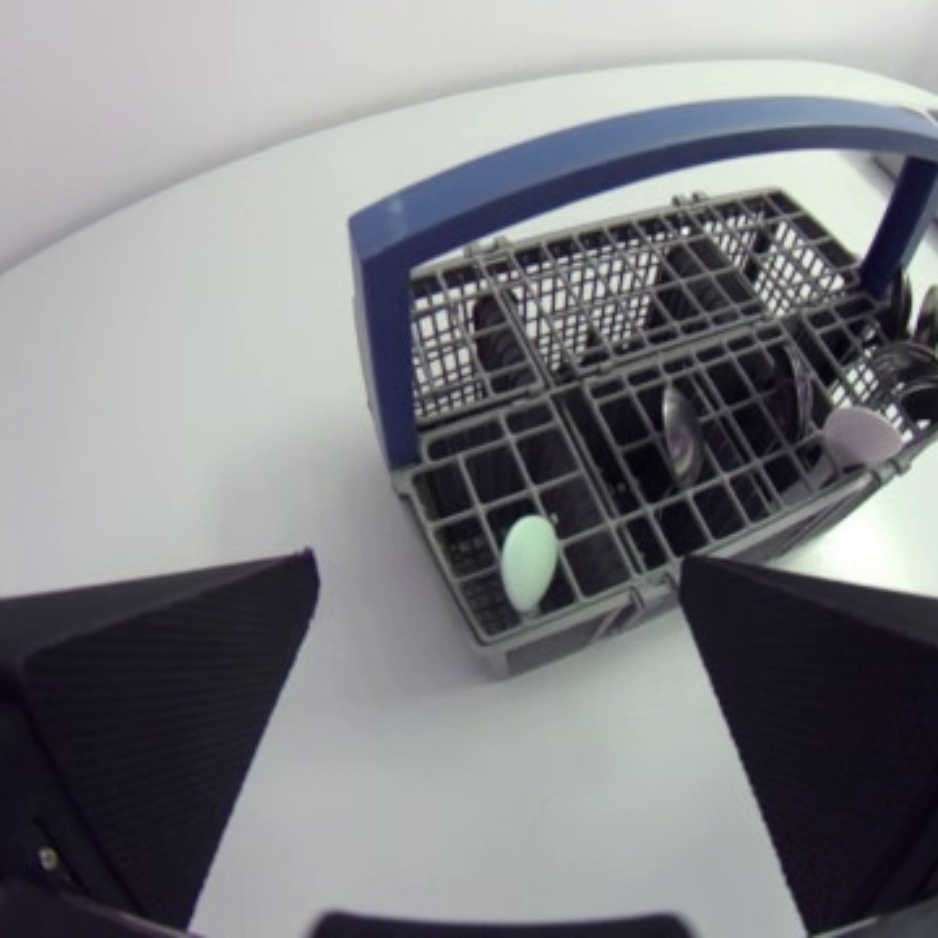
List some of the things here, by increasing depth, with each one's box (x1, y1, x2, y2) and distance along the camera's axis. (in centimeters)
metal spoon: [662, 386, 704, 487]; 16.6 cm
metal spoon: [769, 347, 813, 440]; 18.3 cm
metal spoon: [878, 268, 912, 341]; 19.7 cm

